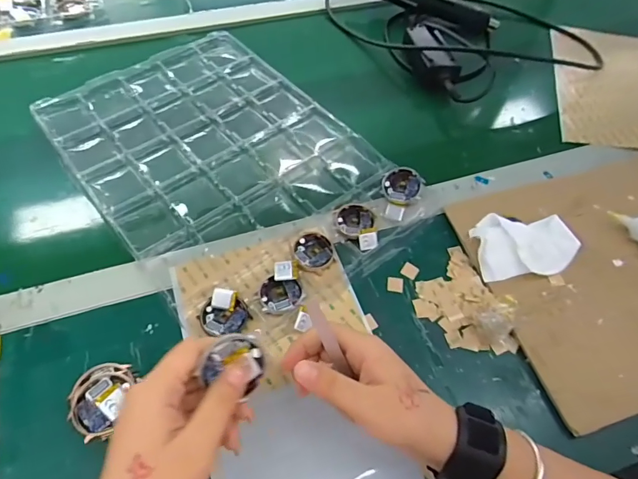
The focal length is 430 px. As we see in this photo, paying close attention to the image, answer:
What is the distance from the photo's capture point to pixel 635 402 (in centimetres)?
39.2

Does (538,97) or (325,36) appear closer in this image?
(538,97)

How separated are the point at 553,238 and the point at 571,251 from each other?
0.021m

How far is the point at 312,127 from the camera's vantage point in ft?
1.962

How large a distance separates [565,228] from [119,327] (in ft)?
1.531

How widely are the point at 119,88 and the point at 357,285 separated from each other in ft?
1.424

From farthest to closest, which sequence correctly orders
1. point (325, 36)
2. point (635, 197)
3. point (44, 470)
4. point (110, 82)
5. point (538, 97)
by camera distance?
point (325, 36) > point (538, 97) > point (110, 82) > point (635, 197) > point (44, 470)

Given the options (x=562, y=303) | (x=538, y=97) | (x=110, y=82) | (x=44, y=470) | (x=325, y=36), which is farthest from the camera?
(x=325, y=36)

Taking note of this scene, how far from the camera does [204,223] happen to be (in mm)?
469

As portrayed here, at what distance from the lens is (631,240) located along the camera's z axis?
476mm

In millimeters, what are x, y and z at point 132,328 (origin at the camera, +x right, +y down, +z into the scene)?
(-176, 83, 405)

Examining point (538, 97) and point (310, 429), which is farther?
point (538, 97)

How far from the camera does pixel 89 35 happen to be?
631 mm

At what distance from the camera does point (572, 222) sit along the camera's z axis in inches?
18.90

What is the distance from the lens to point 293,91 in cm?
59.5

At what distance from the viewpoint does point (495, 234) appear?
0.458 m

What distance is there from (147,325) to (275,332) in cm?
12.1

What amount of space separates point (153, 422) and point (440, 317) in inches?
11.07

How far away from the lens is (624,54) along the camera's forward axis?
2.224 feet

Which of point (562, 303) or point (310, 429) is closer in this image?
point (310, 429)

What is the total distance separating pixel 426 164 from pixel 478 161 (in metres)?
0.152

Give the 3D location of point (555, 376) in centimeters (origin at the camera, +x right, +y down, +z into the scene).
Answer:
(21.4, 12.4, 39.6)

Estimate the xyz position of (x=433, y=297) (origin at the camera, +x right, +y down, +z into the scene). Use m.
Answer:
(0.116, 0.059, 0.439)
